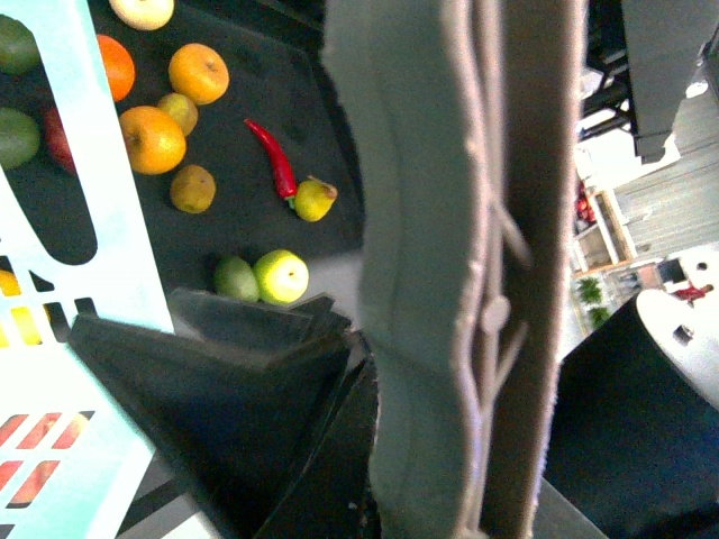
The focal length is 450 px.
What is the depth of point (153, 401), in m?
0.11
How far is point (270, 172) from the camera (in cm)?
74.4
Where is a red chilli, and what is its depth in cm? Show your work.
Pixel: (274, 158)
Endpoints: (258, 124), (292, 196)
Size in the image = √((292 - 258)² + (196 - 124)²) = 80 px
Actual size ≈ 13.5 cm
Depth = focal length × actual size / size in the image = 450 × 13.5 / 80 = 75.9 cm
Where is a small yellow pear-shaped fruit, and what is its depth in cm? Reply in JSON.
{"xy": [317, 199], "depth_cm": 72.9}
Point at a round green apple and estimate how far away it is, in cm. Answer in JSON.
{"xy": [281, 276], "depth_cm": 60.6}
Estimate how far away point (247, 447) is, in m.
0.10
